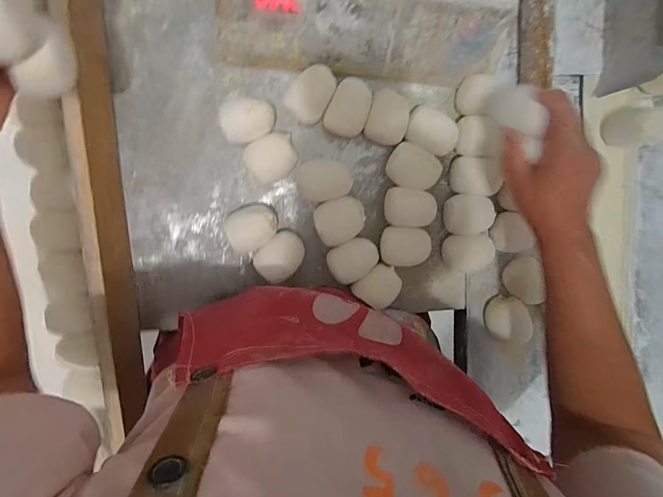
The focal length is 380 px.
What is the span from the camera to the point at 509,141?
1.283 ft

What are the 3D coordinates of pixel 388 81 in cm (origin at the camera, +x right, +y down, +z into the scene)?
(7.1, -20.9, 47.5)

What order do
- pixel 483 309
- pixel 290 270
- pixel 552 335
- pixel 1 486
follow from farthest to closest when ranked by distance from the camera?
pixel 483 309
pixel 290 270
pixel 552 335
pixel 1 486

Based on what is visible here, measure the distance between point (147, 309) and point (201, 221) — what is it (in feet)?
0.451

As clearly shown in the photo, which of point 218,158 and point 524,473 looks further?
point 218,158

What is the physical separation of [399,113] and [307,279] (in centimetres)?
23.8

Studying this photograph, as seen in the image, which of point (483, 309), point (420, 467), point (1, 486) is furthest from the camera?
point (483, 309)

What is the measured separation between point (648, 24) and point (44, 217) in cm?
73.2

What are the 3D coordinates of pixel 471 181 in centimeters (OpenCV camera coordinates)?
(17.6, -8.5, 47.9)

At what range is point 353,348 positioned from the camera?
1.096 ft

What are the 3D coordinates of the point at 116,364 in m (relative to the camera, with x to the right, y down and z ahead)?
(-0.246, 0.133, 0.434)

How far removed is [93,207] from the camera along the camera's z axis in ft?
1.328

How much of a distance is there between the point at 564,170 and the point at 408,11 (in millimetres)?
236

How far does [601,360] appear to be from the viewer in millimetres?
341

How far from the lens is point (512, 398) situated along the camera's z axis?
0.550 m

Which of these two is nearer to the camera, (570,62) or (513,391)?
(570,62)

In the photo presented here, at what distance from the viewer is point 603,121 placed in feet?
1.673

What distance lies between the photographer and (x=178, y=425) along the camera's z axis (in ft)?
0.769

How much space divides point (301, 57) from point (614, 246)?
501 millimetres

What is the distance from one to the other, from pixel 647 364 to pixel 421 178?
458mm

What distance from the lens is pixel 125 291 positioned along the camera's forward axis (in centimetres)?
45.4

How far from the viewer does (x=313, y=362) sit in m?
0.285

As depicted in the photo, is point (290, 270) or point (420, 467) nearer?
point (420, 467)
